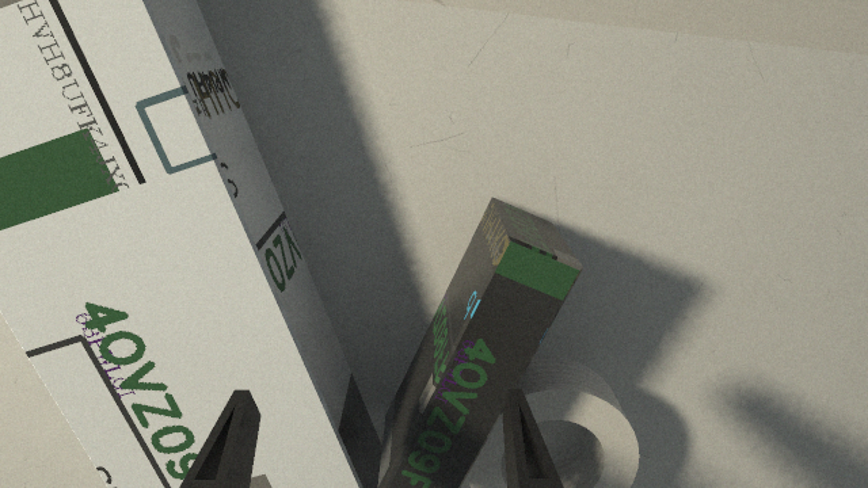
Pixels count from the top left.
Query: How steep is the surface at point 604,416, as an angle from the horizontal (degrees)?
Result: 0°
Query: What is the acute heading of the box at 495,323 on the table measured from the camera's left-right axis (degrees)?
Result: 66°
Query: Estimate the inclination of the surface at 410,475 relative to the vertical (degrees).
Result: 90°
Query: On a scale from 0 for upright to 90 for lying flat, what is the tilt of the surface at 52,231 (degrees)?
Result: 90°
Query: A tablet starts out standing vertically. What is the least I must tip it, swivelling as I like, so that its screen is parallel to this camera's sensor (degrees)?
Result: 71°
